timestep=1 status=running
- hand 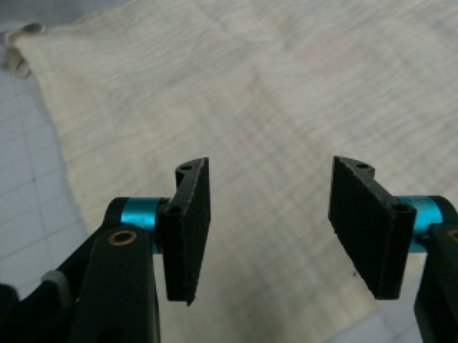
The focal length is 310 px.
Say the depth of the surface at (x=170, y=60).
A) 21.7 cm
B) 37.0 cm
A
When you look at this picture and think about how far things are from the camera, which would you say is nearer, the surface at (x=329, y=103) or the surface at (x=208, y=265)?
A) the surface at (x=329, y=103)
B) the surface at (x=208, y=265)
B
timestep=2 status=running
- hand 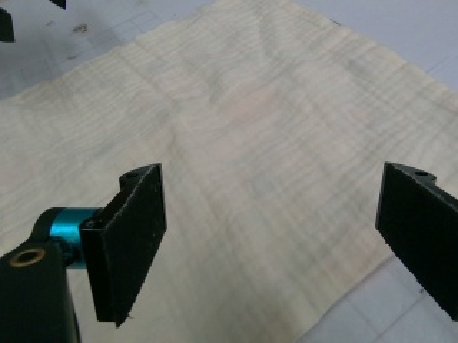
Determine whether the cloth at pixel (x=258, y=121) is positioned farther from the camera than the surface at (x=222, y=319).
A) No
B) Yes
B
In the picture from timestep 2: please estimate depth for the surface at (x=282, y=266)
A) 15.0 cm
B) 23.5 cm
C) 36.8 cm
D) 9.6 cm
A
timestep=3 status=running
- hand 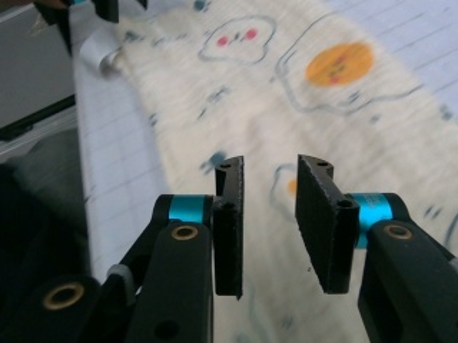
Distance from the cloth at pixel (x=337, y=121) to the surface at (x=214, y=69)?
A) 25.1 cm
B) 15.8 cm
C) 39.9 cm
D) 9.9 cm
D
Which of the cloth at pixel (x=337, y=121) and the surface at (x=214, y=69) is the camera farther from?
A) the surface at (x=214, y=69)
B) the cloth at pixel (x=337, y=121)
A
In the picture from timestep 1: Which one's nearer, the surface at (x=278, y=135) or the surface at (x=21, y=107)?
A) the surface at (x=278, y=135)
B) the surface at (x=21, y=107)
A
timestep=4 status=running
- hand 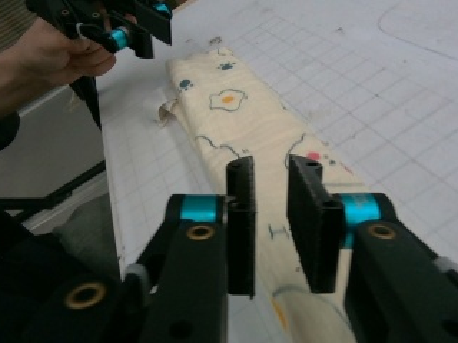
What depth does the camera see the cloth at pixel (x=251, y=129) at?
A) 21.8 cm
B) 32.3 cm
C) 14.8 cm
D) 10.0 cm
A
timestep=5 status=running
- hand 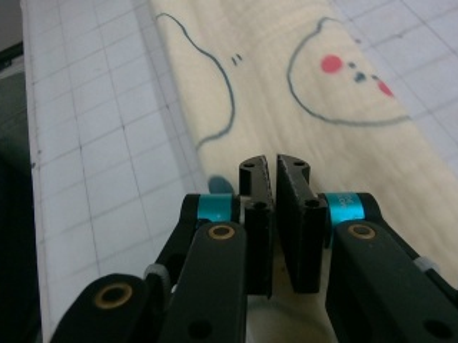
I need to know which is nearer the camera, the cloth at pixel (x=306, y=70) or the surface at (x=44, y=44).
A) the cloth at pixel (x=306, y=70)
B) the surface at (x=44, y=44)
A
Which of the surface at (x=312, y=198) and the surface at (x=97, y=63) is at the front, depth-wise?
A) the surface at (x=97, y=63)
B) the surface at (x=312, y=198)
B
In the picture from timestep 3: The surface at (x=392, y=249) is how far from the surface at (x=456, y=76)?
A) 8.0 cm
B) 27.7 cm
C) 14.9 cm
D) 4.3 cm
C
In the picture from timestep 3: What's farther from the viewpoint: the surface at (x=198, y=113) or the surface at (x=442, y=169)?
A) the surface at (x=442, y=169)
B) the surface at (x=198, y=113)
B
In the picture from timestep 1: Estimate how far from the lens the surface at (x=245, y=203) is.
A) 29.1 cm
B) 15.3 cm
B
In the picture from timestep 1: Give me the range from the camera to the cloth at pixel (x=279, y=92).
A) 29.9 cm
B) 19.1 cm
B
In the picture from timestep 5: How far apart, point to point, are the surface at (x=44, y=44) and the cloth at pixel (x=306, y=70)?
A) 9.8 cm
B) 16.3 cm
B
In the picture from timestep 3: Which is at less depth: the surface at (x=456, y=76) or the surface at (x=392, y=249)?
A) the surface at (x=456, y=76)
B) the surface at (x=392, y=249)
B
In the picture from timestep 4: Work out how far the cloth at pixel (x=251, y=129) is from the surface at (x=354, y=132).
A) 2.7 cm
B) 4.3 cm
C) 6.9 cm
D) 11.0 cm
C
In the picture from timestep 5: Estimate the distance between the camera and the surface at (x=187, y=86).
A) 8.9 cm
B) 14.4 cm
B
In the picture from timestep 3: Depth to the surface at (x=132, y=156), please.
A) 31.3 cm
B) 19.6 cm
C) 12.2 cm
B
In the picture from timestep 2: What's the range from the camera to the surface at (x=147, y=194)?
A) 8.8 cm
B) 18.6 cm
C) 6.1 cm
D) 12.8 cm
A
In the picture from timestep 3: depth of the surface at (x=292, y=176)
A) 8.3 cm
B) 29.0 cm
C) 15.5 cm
C
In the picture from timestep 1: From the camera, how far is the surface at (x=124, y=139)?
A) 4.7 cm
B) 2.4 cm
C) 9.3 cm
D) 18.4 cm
D
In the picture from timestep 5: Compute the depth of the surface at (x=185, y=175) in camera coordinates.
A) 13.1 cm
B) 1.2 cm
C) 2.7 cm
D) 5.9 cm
A
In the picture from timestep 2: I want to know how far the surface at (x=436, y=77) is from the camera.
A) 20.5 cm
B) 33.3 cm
A
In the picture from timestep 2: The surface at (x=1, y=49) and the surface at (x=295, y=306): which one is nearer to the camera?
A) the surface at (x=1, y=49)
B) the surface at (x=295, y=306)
B
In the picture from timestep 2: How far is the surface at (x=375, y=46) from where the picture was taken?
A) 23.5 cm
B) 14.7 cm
A
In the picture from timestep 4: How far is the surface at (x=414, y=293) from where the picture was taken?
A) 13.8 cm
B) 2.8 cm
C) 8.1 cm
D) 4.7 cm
D
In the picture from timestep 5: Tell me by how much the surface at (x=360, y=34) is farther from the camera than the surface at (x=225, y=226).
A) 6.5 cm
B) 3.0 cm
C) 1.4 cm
A
